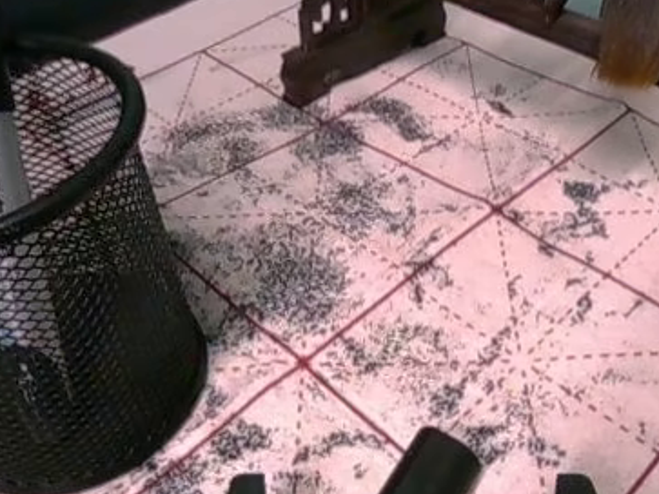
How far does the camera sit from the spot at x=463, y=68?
0.354 m.
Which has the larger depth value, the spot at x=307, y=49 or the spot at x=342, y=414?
The spot at x=307, y=49.
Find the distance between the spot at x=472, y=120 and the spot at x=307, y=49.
0.082 m.
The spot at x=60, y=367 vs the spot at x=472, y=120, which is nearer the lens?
The spot at x=60, y=367.
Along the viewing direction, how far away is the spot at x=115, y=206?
0.169 m.
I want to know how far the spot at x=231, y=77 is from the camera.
0.361 m.
